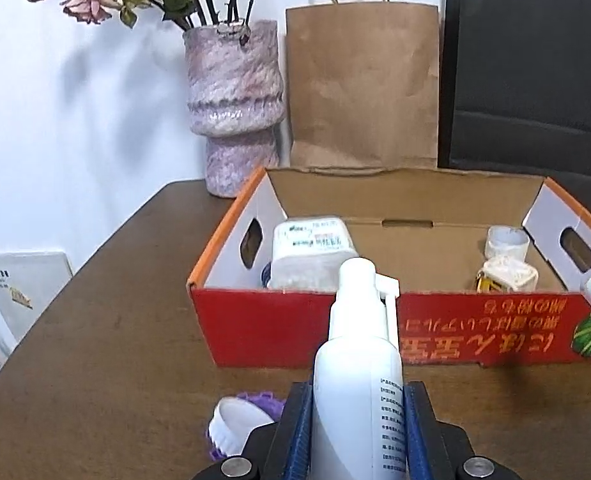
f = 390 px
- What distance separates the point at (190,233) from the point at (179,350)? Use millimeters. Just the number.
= 199
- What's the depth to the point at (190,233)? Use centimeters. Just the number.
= 45.8
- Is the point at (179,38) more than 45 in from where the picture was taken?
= No.
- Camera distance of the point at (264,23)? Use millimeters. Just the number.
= 433
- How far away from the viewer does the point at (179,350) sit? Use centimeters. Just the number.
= 28.4
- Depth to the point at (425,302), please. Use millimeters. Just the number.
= 214
